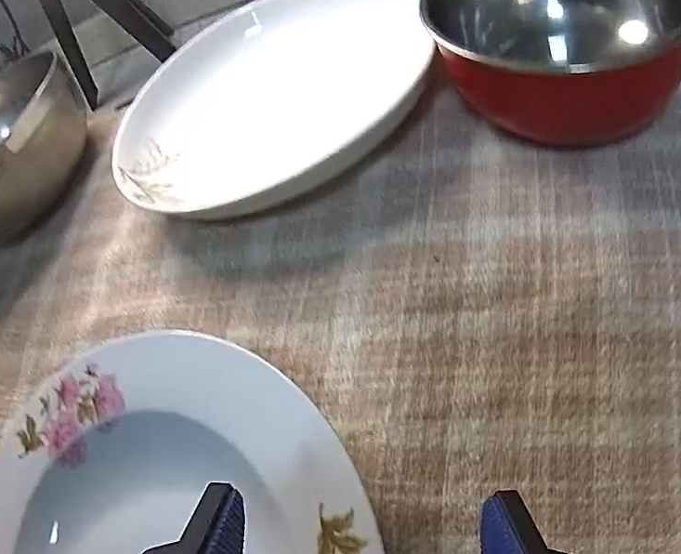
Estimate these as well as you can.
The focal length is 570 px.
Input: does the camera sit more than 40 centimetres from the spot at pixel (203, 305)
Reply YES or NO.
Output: NO
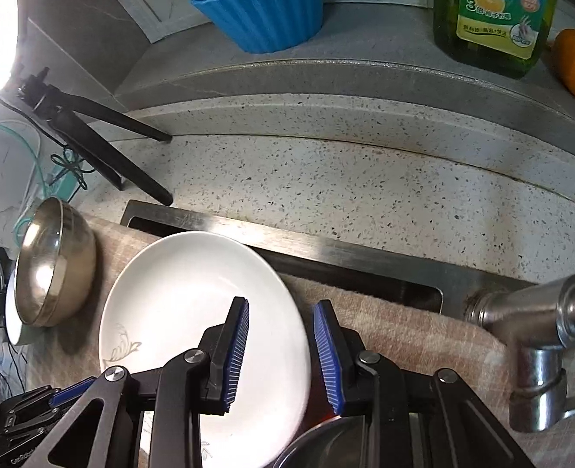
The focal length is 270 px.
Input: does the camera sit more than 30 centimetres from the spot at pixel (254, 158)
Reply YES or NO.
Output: NO
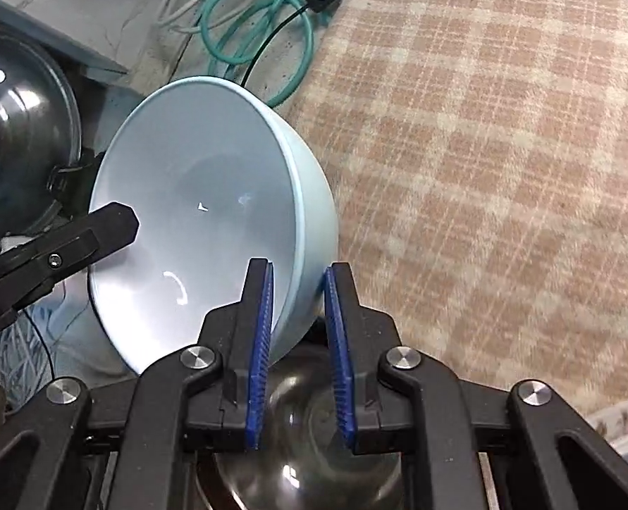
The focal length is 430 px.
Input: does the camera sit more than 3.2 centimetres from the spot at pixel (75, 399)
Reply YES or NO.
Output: YES
